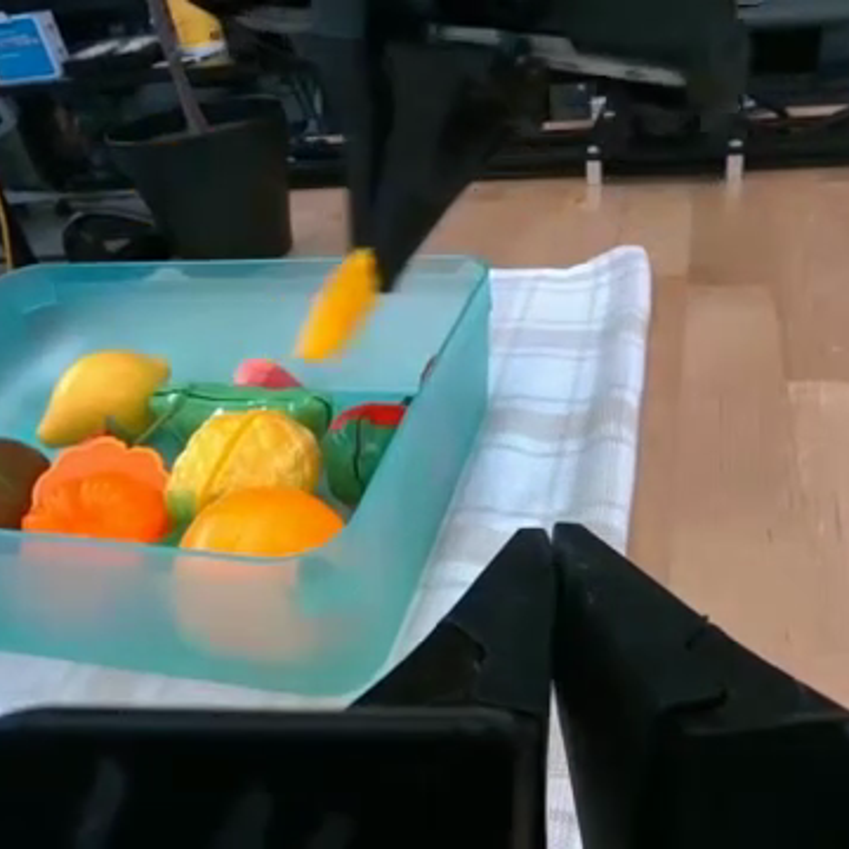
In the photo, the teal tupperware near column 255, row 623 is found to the left of the gripper.
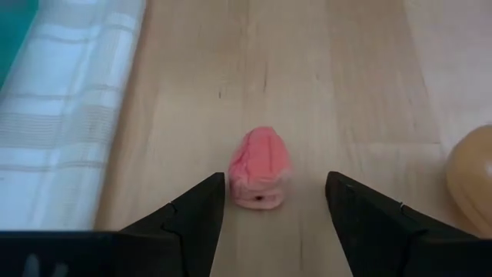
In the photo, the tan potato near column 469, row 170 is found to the right of the gripper.
